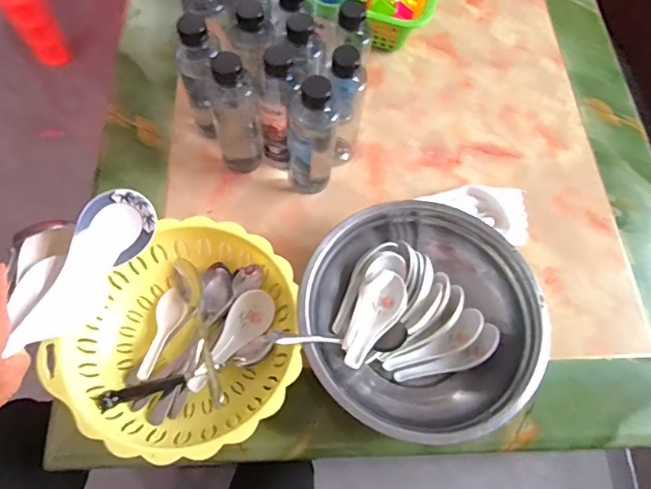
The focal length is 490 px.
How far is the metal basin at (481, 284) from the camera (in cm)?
55.2
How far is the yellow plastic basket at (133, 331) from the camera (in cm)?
53.2
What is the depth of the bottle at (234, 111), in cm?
58.7
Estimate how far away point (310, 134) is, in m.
0.559
